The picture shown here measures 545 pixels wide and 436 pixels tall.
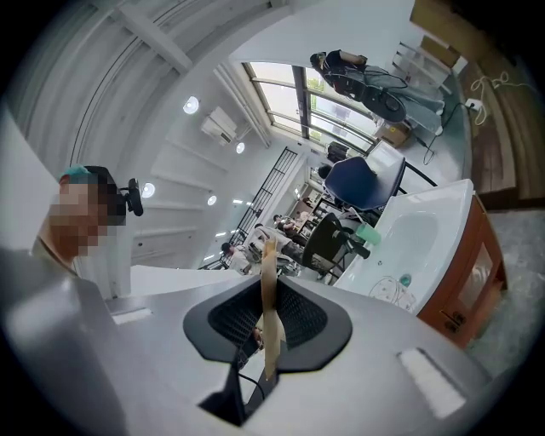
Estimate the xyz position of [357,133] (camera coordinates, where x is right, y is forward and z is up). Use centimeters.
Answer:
(249.0, 307.4, 239.3)

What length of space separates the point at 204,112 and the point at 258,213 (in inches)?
191.16

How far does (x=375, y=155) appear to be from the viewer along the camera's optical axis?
3001mm

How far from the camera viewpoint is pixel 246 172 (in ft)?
20.654

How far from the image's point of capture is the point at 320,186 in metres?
6.532

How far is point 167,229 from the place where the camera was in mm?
4616

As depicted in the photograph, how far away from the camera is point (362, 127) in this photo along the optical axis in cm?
274.1

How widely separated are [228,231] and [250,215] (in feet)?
5.454

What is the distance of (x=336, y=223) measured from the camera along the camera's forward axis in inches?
39.19

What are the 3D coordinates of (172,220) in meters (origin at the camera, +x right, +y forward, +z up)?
(-4.342, 4.709, -0.318)

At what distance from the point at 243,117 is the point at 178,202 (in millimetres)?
4388

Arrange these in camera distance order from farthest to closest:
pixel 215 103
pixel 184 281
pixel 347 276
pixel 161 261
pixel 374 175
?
pixel 161 261 → pixel 215 103 → pixel 184 281 → pixel 374 175 → pixel 347 276

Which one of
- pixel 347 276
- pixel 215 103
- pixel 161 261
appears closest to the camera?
pixel 347 276

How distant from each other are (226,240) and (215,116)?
6.110 meters

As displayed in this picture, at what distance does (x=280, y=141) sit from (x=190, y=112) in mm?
4421

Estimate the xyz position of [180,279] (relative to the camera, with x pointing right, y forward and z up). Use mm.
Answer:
(-2590, 2920, -1854)

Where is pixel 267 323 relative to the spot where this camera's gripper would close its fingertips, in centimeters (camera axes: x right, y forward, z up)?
(0.2, -1.9, -3.7)

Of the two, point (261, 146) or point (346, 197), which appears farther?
point (261, 146)

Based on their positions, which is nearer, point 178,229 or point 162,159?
point 162,159

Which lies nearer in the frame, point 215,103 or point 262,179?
point 215,103

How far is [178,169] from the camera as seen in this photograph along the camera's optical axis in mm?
3937

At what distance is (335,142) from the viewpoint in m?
3.945

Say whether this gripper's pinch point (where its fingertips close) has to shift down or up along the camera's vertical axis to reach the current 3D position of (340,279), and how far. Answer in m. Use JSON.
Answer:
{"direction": "down", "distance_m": 0.265}

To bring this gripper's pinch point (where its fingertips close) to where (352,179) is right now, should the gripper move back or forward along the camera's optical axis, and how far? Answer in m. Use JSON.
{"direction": "forward", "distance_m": 0.890}

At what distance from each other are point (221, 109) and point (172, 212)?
4.412m

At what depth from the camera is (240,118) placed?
4.479m

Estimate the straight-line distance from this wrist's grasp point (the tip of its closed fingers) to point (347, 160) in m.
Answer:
1.283
